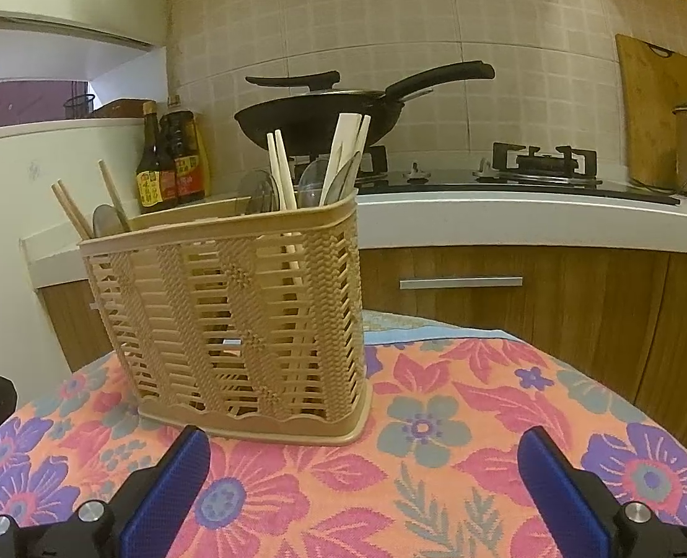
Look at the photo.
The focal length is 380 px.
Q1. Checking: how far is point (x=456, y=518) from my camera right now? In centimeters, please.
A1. Estimated at 15.9 centimeters.

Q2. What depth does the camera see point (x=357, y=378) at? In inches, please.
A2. It's roughly 9.3 inches from the lens.

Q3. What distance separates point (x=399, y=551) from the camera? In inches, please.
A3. It's 5.7 inches away.

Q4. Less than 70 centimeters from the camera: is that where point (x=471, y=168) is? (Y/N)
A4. N

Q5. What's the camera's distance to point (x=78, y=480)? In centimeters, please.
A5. Around 19.4 centimeters.

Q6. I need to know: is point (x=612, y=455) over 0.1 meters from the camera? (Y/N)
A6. Y

